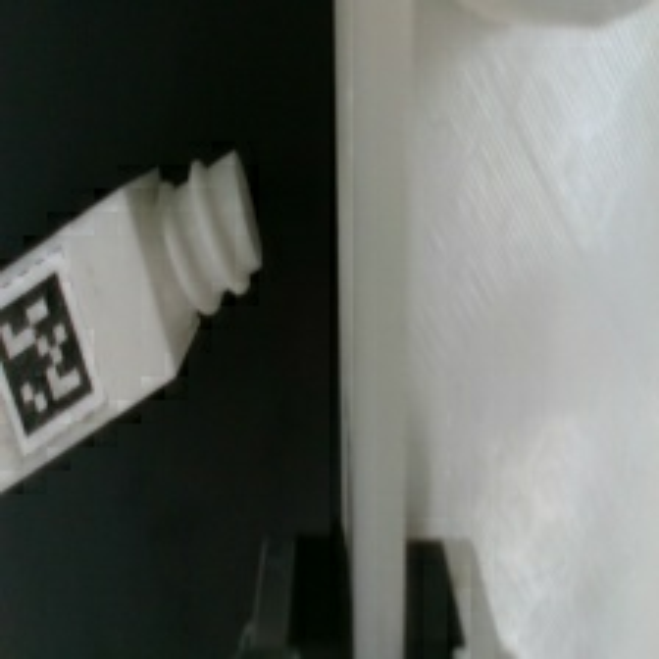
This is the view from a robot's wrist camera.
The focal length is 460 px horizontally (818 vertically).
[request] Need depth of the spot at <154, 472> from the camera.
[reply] Close to 160 mm.
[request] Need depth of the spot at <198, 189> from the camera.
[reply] Close to 127 mm.
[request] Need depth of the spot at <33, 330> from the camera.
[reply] Close to 122 mm.
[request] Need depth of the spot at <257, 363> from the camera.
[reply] Close to 156 mm.
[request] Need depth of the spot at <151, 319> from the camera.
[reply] Close to 124 mm.
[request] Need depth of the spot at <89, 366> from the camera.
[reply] Close to 124 mm.
